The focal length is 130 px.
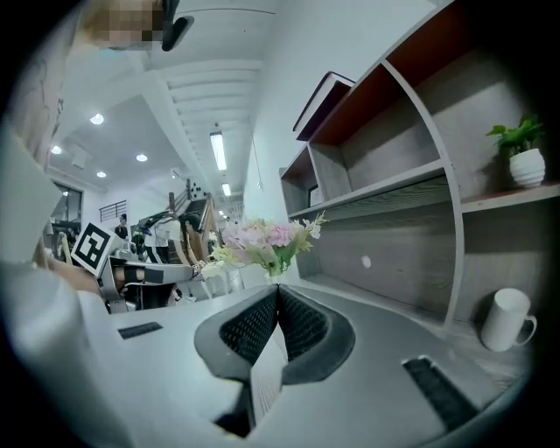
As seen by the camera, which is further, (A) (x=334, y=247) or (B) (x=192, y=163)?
(B) (x=192, y=163)

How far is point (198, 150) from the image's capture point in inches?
89.99

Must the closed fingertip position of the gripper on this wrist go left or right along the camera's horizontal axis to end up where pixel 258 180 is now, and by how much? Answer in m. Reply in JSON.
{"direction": "left", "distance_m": 0.318}

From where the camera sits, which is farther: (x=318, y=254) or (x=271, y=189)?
(x=271, y=189)

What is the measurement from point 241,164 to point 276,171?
95.96 inches

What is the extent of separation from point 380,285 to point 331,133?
52.0 centimetres

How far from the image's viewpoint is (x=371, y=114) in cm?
25.7

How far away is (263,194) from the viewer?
1749 mm

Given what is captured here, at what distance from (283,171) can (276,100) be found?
74.0cm

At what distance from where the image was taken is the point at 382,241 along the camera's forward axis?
0.340 m

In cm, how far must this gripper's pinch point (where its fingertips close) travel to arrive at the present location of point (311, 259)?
62.0

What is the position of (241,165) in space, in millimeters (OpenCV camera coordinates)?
(-993, -1467, 3185)

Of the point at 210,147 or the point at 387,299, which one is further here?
the point at 210,147

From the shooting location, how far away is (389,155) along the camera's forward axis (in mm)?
267

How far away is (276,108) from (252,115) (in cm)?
101.5

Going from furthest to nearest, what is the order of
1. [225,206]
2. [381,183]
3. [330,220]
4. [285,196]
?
1. [225,206]
2. [285,196]
3. [330,220]
4. [381,183]

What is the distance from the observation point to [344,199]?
31.0 cm

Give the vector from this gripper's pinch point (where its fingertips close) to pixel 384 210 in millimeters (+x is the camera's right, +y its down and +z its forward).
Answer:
(298, -87, 207)

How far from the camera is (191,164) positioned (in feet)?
8.584

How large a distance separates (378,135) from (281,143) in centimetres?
80.8

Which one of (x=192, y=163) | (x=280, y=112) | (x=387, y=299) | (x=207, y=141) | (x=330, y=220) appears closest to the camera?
(x=387, y=299)

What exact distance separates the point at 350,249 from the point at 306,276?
302mm

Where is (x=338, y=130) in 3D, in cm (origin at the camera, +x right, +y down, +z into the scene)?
(17.6, -28.0, 33.7)

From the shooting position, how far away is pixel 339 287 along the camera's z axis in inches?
19.33

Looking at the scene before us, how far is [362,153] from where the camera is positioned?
13.58 inches

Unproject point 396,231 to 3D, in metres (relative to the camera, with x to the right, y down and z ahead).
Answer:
(0.319, 0.024, 0.294)

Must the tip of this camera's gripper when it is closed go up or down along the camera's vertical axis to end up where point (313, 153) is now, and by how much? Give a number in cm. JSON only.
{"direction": "up", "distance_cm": 27.5}
